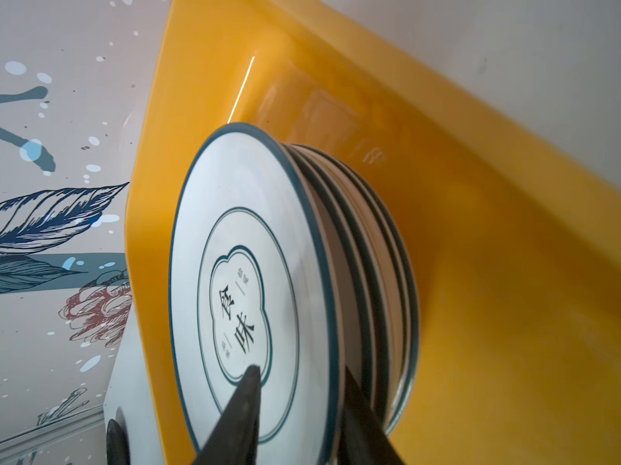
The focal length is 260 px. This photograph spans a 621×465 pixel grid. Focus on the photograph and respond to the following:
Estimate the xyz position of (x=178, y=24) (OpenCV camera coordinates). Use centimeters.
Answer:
(-9.1, -13.4, 17.2)

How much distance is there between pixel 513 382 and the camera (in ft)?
0.354

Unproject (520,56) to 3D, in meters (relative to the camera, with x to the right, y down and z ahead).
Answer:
(0.082, -0.065, 0.107)

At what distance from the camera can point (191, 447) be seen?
18.3cm

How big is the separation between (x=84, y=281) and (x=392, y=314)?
562mm

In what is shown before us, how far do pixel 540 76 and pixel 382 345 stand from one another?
4.40 inches

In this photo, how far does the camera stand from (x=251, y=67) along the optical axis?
20.4cm

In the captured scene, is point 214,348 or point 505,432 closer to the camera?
point 505,432

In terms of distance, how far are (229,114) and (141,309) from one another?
0.595ft

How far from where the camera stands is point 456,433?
0.121 metres

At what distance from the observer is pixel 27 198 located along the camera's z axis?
1.042ft

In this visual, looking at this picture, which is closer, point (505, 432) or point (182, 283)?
point (505, 432)

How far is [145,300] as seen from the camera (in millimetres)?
230

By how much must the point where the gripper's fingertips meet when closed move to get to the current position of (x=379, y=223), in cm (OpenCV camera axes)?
(3.4, -5.3, 1.2)

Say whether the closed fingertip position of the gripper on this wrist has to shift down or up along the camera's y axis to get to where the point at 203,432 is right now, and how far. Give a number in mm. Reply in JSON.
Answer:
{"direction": "down", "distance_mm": 69}

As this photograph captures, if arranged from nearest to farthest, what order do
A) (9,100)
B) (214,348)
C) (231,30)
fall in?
1. (214,348)
2. (231,30)
3. (9,100)

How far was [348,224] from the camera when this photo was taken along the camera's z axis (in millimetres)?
92

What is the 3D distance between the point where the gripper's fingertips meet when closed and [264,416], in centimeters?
3.1

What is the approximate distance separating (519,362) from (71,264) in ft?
1.861

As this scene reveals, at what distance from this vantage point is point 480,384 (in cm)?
11.5

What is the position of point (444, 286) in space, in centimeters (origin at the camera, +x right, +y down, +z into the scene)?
(6.1, 2.3, 12.4)

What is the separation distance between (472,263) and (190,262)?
0.555 feet

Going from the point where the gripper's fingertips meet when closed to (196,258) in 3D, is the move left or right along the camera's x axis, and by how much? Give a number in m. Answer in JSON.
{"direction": "left", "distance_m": 0.072}

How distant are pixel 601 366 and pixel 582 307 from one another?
1.8 centimetres

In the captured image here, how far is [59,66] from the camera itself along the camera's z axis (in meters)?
0.255

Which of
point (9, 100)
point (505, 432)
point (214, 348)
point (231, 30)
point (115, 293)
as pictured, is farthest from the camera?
point (115, 293)

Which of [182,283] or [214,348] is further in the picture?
[182,283]
